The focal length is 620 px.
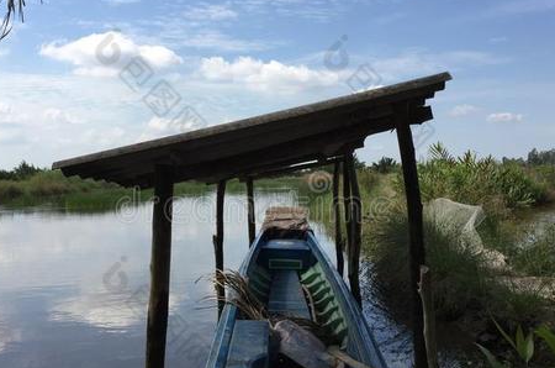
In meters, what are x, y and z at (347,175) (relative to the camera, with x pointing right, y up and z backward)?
(1.14, 0.13, -10.13)

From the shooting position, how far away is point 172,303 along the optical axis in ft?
34.3

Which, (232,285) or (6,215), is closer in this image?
(232,285)

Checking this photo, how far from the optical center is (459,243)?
9.39m

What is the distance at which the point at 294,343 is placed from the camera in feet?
15.7

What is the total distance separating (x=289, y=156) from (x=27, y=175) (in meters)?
36.2

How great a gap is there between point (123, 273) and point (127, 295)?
2212 mm

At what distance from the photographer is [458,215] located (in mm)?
10873

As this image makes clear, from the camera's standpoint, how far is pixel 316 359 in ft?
15.3

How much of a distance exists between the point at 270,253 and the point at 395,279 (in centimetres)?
214

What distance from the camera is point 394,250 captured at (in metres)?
10.5

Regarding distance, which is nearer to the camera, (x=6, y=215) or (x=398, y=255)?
(x=398, y=255)

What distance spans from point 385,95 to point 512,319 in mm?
4110

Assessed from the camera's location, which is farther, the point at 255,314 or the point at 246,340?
the point at 255,314

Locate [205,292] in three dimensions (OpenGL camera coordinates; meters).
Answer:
(-1.35, -2.02, -11.47)

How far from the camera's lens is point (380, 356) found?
4945 mm

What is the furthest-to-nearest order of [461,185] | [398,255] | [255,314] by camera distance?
[461,185] → [398,255] → [255,314]

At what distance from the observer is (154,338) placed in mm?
4758

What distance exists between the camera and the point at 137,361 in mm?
7462

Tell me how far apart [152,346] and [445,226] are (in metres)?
6.73

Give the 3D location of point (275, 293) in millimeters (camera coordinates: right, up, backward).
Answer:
(-27, -1542, -8694)

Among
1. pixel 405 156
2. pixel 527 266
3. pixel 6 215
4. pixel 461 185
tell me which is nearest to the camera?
pixel 405 156

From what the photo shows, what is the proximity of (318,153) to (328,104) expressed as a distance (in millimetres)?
3409
